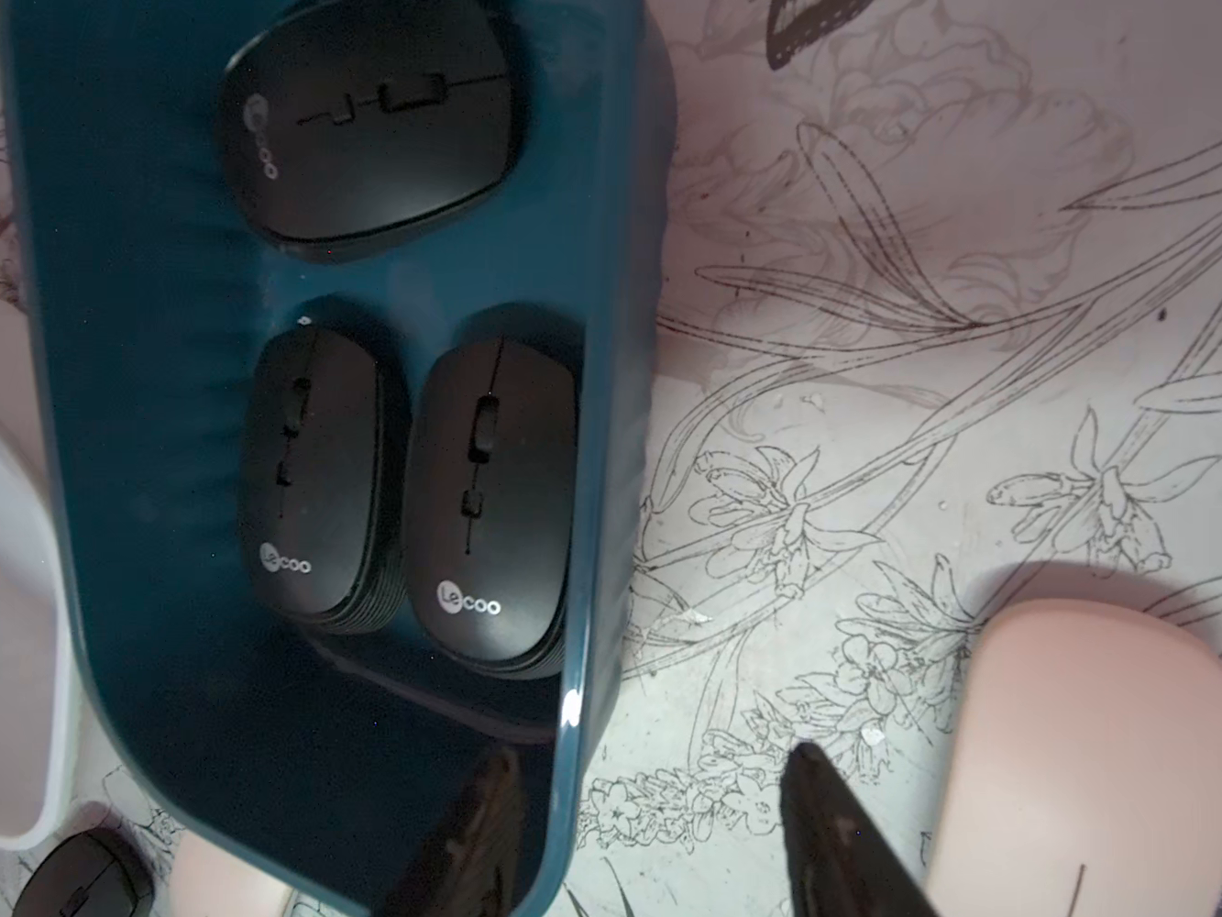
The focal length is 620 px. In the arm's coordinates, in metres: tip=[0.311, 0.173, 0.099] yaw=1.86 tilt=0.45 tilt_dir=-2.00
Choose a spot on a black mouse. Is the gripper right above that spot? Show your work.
Black mouse: pixel (496, 421)
Going straight down, the gripper lands at: (761, 568)
Error right in the picture ≈ -0.069 m
Error up in the picture ≈ 0.040 m
Picture right, in the arm's axes = (cos(yaw), sin(yaw)) = (cos(1.86), sin(1.86)) = (-0.285, 0.958)
Picture up, in the arm's axes = (-sin(yaw), cos(yaw)) = (-0.958, -0.285)
Move = error right × picture right + error up × picture up = -0.069 × (-0.285, 0.958) + 0.040 × (-0.958, -0.285) = (-0.019, -0.078) m
New position = tip + move = (0.311, 0.173) + (-0.019, -0.078) = (0.292, 0.095) m
Distance to move = √((-0.019)² + (-0.078)²) = 0.080 m
Lined up (within 0.02 m)? 0.080 ≥ 0.02, so no
